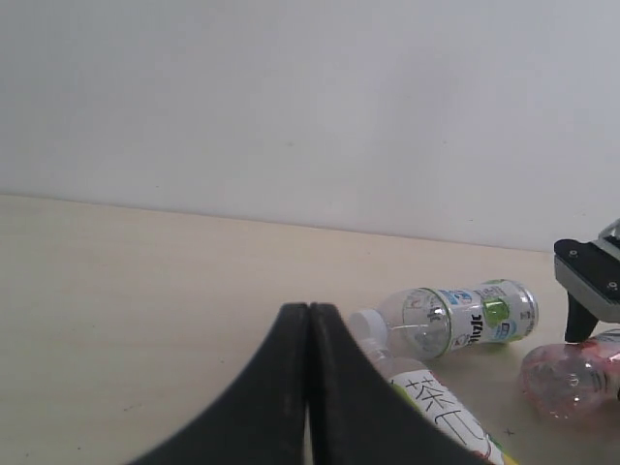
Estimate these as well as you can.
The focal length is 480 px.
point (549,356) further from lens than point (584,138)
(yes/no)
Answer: no
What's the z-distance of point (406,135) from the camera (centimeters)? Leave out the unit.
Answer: 67.5
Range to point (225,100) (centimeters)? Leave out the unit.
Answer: 60.1
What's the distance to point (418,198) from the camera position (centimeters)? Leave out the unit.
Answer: 73.2
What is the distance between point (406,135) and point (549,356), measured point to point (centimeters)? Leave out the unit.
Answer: 34.1
